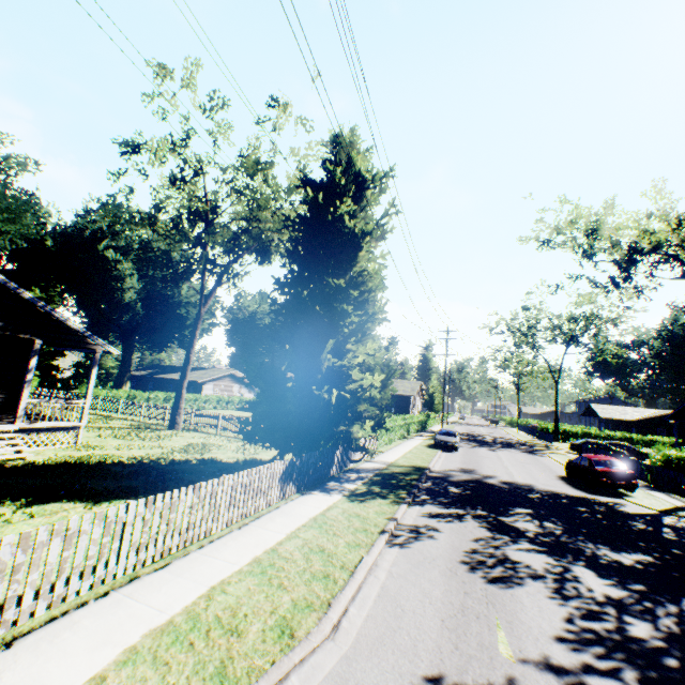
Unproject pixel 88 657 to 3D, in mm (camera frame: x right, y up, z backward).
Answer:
(-3018, -3742, -4066)

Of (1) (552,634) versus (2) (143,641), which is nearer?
(2) (143,641)

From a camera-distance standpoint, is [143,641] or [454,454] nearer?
[143,641]

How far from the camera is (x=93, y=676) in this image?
3.82m

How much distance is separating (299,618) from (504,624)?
343 cm

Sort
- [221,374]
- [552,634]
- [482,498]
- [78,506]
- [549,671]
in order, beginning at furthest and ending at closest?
[221,374]
[482,498]
[78,506]
[552,634]
[549,671]

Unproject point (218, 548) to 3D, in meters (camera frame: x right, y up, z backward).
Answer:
(-2.56, -4.27, -7.11)

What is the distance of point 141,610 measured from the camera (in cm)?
498

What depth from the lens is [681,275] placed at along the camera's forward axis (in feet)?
78.7

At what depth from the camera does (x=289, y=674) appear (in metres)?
4.21

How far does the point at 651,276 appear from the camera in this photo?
22.7 m

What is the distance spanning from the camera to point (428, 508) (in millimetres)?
11664

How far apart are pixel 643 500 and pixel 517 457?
39.6 feet

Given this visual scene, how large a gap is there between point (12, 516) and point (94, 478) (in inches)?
141

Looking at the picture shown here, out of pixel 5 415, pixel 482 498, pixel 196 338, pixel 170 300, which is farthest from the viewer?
pixel 170 300

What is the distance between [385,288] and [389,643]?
13354 millimetres

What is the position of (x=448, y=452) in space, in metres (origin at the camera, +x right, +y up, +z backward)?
(8.39, -8.64, -26.98)

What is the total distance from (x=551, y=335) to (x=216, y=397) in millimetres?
49914

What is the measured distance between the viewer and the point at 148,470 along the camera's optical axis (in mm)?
12742

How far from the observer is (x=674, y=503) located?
1605 cm

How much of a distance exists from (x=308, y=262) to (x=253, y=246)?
15265 mm

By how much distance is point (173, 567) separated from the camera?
20.4 feet

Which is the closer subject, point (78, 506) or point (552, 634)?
point (552, 634)
